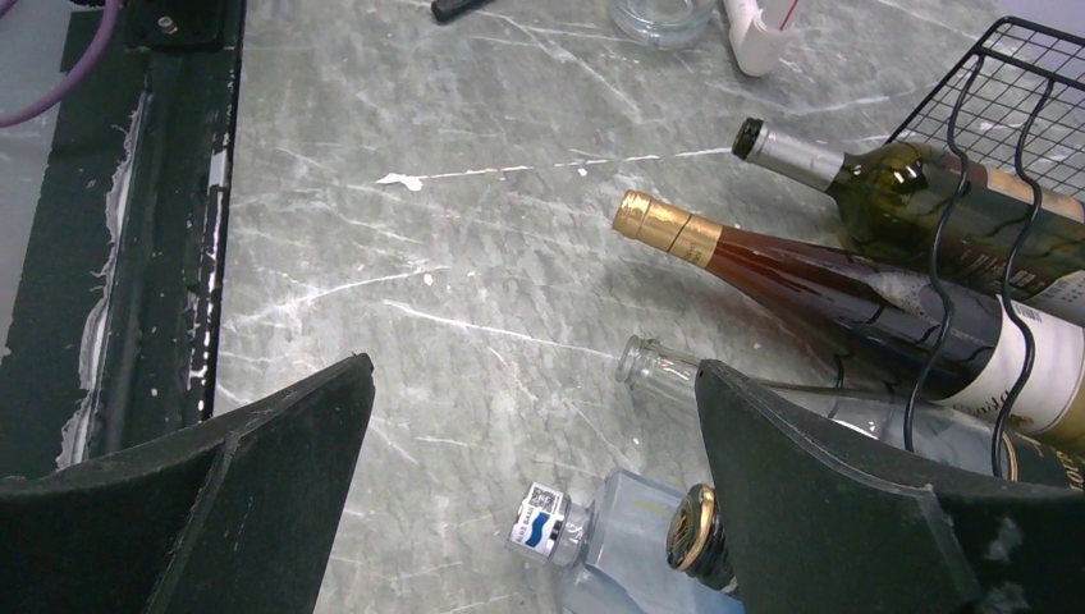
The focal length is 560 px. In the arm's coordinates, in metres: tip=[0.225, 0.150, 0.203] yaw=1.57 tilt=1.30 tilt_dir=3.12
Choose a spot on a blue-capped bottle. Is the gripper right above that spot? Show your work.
Blue-capped bottle: at (601, 537)
Going straight down, the gripper lands at: (518, 473)
Error right in the picture ≈ 0.036 m
Error up in the picture ≈ -0.038 m
Picture right, in the arm's axes = (cos(yaw), sin(yaw)) = (cos(1.57), sin(1.57)) = (0.001, 1.000)
Picture up, in the arm's axes = (-sin(yaw), cos(yaw)) = (-1.000, 0.001)
Move = error right × picture right + error up × picture up = 0.036 × (0.001, 1.000) + (-0.038) × (-1.000, 0.001) = (0.038, 0.036) m
Goal = tip + move = (0.225, 0.150) + (0.038, 0.036) = (0.263, 0.186) m
Length of the move = √(0.038² + 0.036²) = 0.052 m
Lined up (within 0.02 m)? 0.052 ≥ 0.02, so no
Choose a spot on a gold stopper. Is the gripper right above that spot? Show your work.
Gold stopper: at (691, 527)
Going straight down, the gripper lands at: (518, 473)
Error right in the picture ≈ 0.051 m
Error up in the picture ≈ -0.037 m
Picture right, in the arm's axes = (cos(yaw), sin(yaw)) = (cos(1.57), sin(1.57)) = (0.001, 1.000)
Picture up, in the arm's axes = (-sin(yaw), cos(yaw)) = (-1.000, 0.001)
Move = error right × picture right + error up × picture up = 0.051 × (0.001, 1.000) + (-0.037) × (-1.000, 0.001) = (0.037, 0.051) m
Goal = tip + move = (0.225, 0.150) + (0.037, 0.051) = (0.262, 0.201) m
Length of the move = √(0.037² + 0.051²) = 0.063 m
Lined up (within 0.02 m)? 0.063 ≥ 0.02, so no
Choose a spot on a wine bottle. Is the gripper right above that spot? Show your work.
Wine bottle: at (819, 275)
Going straight down, the gripper lands at: (518, 473)
Error right in the picture ≈ 0.172 m
Error up in the picture ≈ 0.104 m
Picture right, in the arm's axes = (cos(yaw), sin(yaw)) = (cos(1.57), sin(1.57)) = (0.001, 1.000)
Picture up, in the arm's axes = (-sin(yaw), cos(yaw)) = (-1.000, 0.001)
Move = error right × picture right + error up × picture up = 0.172 × (0.001, 1.000) + 0.104 × (-1.000, 0.001) = (-0.104, 0.172) m
Goal = tip + move = (0.225, 0.150) + (-0.104, 0.172) = (0.121, 0.322) m
Length of the move = √((-0.104)² + 0.172²) = 0.201 m
Lined up (within 0.02 m)? 0.201 ≥ 0.02, so no
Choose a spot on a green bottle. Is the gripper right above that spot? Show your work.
Green bottle: at (896, 179)
Going straight down, the gripper lands at: (518, 473)
Error right in the picture ≈ 0.238 m
Error up in the picture ≈ 0.175 m
Picture right, in the arm's axes = (cos(yaw), sin(yaw)) = (cos(1.57), sin(1.57)) = (0.001, 1.000)
Picture up, in the arm's axes = (-sin(yaw), cos(yaw)) = (-1.000, 0.001)
Move = error right × picture right + error up × picture up = 0.238 × (0.001, 1.000) + 0.175 × (-1.000, 0.001) = (-0.175, 0.238) m
Goal = tip + move = (0.225, 0.150) + (-0.175, 0.238) = (0.050, 0.388) m
Length of the move = √((-0.175)² + 0.238²) = 0.295 m
Lined up (within 0.02 m)? 0.295 ≥ 0.02, so no
